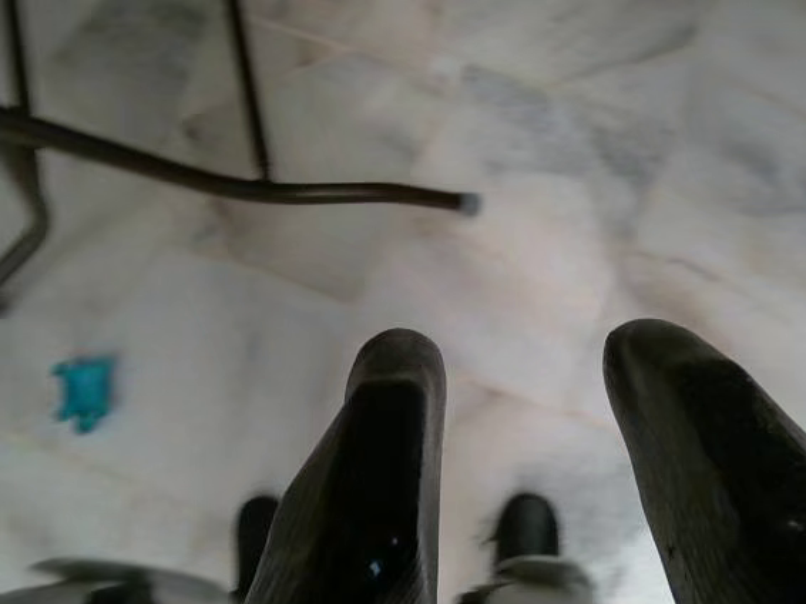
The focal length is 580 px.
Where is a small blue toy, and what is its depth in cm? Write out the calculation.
Pixel: (86, 389)
Edge pixels: (84, 356), (84, 433)
Size in the image = 433 − 356 = 77 px
Physical size ≈ 9.0 cm
Distance = focal length × physical size / size in the image = 580 × 9.0 / 77 = 67.8 cm
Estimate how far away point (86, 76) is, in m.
0.82
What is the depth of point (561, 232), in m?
0.66
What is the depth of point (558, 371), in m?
0.64
